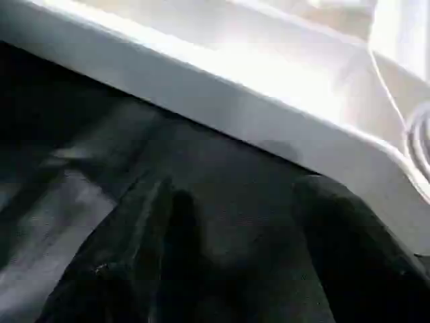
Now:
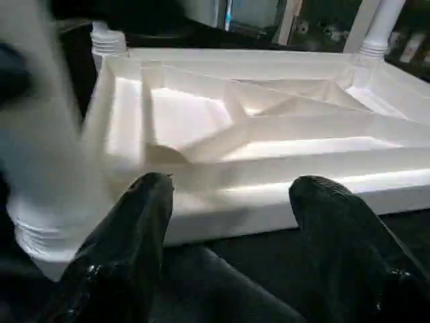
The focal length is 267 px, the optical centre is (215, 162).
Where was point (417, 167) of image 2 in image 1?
out of view
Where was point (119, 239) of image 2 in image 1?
on the gripper
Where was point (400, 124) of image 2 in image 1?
out of view
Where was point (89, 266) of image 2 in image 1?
on the gripper
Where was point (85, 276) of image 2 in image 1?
on the gripper
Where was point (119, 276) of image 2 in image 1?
on the gripper
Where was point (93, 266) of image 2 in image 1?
on the gripper
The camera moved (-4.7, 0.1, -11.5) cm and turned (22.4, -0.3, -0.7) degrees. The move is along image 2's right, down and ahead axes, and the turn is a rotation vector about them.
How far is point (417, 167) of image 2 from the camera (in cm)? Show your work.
Match in image 1: out of view, so can't triangulate
Estimated depth ≈ 26.4 cm
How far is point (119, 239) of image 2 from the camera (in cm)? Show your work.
Match in image 1: it moves with the camera, so can't triangulate
Estimated depth ≈ 6.8 cm
